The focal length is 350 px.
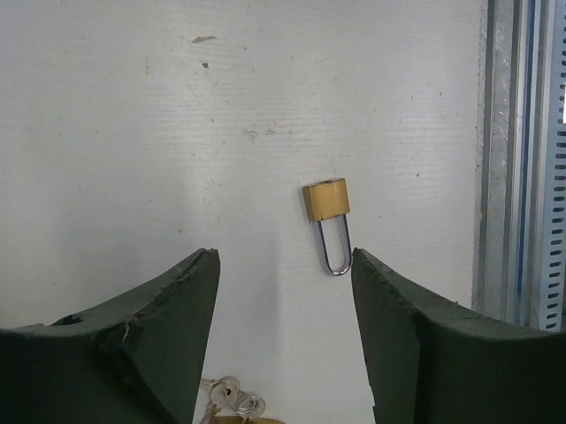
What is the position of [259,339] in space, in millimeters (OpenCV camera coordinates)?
(-18, 91, 255)

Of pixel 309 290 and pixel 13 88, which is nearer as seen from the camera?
pixel 13 88

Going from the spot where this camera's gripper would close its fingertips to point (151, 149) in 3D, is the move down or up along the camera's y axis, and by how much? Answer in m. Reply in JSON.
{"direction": "up", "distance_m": 0.060}

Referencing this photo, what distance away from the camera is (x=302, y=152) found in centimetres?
25.2

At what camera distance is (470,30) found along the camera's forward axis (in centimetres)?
28.8

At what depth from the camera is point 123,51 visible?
21.0 cm

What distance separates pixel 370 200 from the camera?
273 millimetres

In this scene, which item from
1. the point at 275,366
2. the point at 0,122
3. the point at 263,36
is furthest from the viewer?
the point at 275,366

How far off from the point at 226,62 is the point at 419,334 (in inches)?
8.38

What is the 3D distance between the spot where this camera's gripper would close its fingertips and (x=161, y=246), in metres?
0.112

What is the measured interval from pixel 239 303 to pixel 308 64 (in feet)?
0.586

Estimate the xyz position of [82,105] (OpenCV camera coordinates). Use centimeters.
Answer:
(-12.1, -6.6, 20.6)

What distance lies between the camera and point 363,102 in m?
0.264

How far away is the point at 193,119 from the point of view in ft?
0.744

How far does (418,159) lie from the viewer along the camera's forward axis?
28.4cm

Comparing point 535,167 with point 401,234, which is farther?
point 535,167

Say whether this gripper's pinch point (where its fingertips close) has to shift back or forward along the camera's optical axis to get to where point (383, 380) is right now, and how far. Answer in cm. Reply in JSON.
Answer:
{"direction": "back", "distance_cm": 4.8}

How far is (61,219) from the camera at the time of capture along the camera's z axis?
0.683 feet

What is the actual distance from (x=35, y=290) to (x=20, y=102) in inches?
4.36

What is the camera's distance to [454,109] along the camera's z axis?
0.952ft

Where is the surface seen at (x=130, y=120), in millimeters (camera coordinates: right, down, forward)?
(-96, -59, 215)

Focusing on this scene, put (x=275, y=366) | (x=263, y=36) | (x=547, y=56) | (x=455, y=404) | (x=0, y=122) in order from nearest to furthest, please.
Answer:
(x=455, y=404) < (x=0, y=122) < (x=263, y=36) < (x=275, y=366) < (x=547, y=56)

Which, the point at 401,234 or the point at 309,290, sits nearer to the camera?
the point at 309,290

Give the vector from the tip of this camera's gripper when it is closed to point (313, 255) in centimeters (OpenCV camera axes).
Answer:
(2.3, 1.2, 11.3)

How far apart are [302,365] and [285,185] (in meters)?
0.139

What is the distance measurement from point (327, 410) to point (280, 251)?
0.139 metres

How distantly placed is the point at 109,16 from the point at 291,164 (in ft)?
0.477
